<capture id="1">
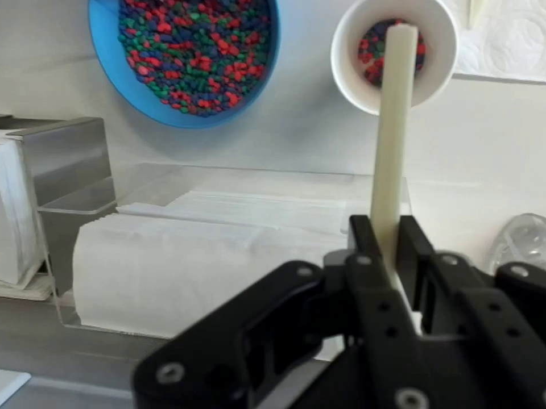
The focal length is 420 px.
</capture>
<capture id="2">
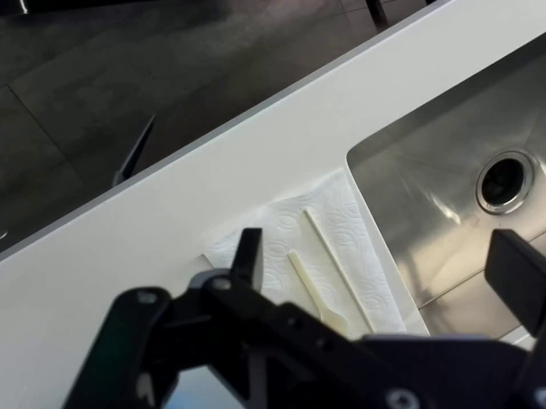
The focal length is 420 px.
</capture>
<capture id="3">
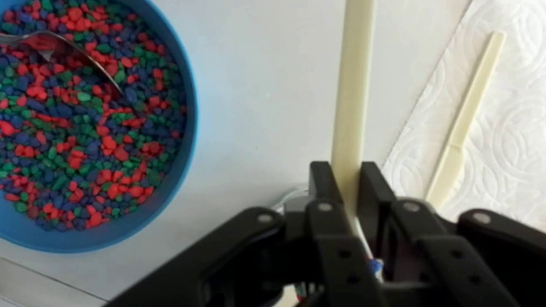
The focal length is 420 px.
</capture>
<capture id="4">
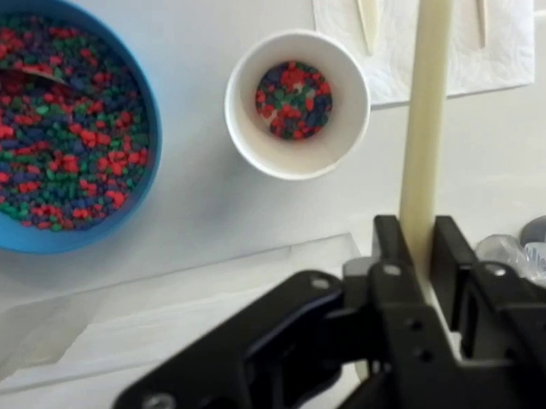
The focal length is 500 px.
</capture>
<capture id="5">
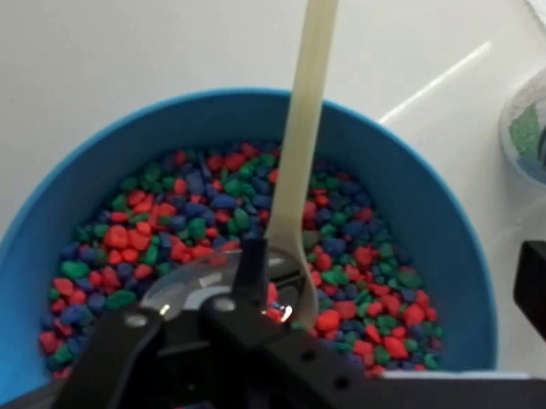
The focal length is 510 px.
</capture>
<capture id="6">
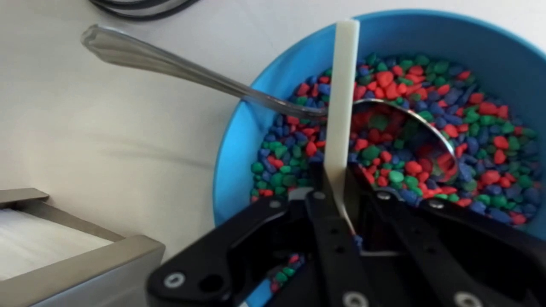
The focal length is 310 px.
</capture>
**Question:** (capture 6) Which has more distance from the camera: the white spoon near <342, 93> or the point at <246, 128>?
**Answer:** the point at <246, 128>

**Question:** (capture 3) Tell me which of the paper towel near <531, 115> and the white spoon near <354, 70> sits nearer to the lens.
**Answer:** the white spoon

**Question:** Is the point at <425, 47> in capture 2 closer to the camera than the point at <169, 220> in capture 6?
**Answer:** no

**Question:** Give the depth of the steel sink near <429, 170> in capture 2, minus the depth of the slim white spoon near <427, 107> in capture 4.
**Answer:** 54.2cm

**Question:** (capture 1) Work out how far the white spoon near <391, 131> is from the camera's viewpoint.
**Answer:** 14.6cm

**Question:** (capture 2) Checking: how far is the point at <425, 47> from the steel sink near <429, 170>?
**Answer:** 28.5cm

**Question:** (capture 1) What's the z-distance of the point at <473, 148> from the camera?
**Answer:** 40.6cm

